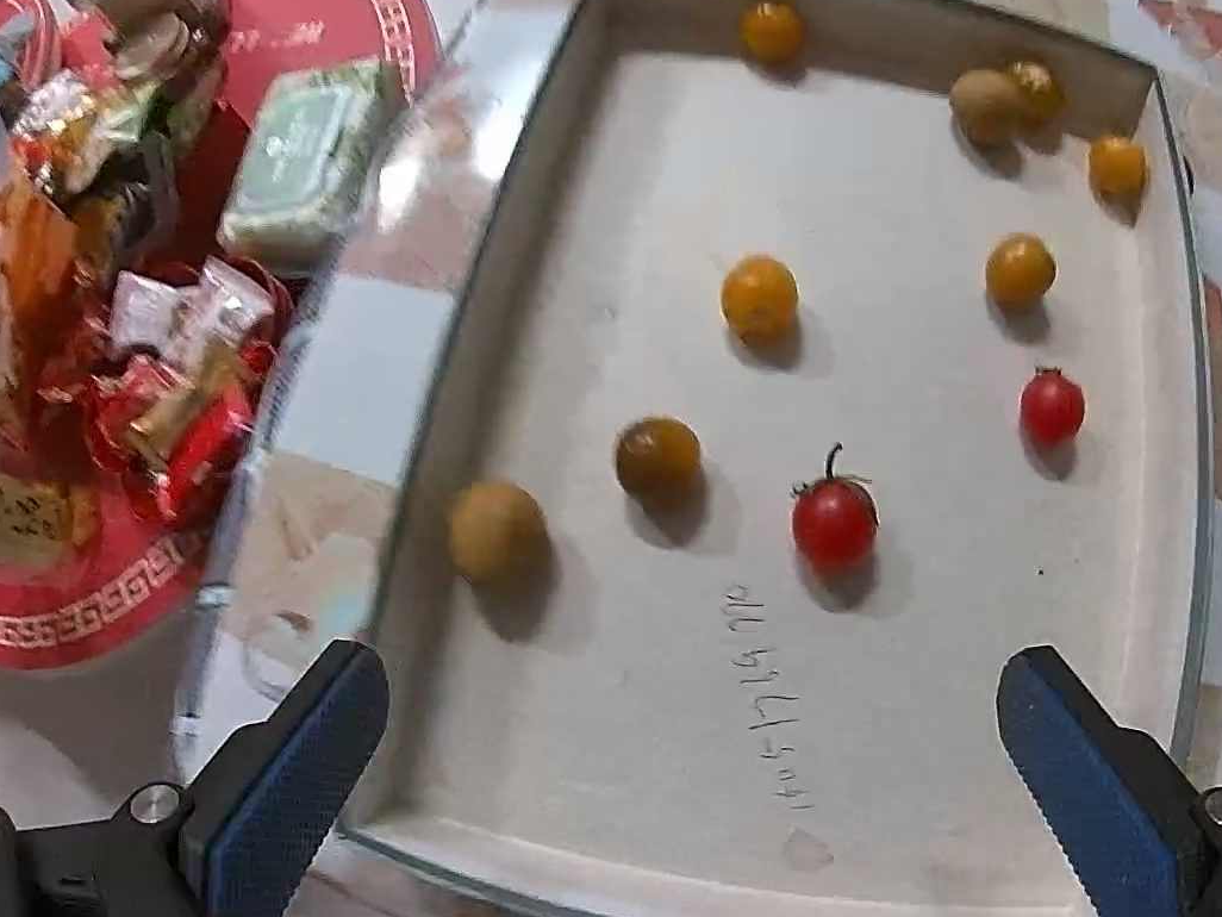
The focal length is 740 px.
(1) Moving the brown round fruit near (499,534) horizontally to reach the red tomato near (1048,404): right or left?
Solution: right
(2) Look at the red tomato near (1048,404): is the white tray near (578,765) to its left or its right in the photo?
Solution: left
(3) Does the brown round fruit near (499,534) have a width below 4 cm? (Y/N)
Solution: Y
(4) When the brown round fruit near (499,534) is moved to the white tray near (578,765), is the motion up or down in the image?
Solution: down
(5) In the image, is the red tomato near (1048,404) up or down from the white tray near (578,765)?
Solution: up
